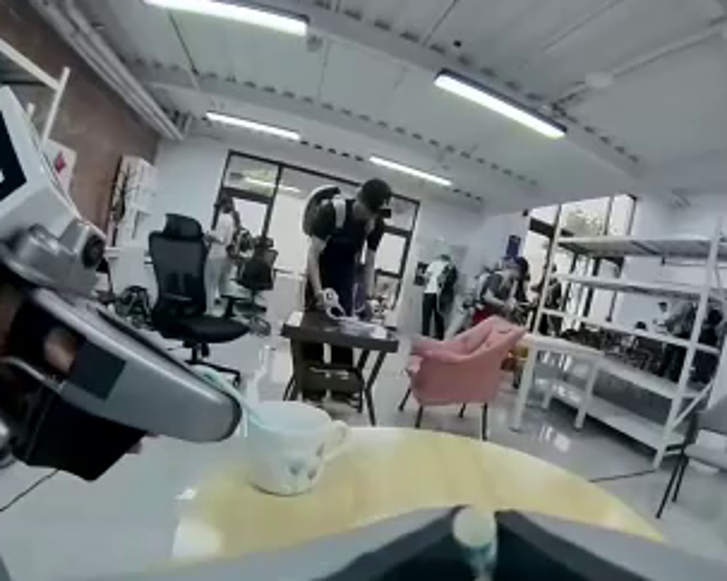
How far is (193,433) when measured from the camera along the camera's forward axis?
0.537 feet

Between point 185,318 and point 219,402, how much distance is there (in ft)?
8.76

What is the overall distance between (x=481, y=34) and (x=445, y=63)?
435 mm

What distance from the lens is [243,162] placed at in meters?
5.45

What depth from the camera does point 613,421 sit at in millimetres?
2508

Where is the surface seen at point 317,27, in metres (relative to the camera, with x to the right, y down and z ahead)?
(-0.450, -2.008, 2.610)

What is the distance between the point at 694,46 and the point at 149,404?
9.662 feet

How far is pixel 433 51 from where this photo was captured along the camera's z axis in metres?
2.73

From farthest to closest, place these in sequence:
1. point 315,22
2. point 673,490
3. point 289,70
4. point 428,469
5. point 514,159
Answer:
point 514,159 > point 289,70 > point 315,22 > point 673,490 > point 428,469

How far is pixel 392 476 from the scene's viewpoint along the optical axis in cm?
48.0

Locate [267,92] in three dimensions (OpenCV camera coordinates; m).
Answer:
(-1.268, -2.422, 4.420)

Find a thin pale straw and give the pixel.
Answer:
[473, 543]

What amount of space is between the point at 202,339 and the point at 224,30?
2.85 m

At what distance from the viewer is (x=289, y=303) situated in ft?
13.91

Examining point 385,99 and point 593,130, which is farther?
point 385,99

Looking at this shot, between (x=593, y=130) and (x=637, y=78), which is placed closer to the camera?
(x=637, y=78)

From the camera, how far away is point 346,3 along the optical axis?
8.141ft

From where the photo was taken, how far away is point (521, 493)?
44.9 centimetres
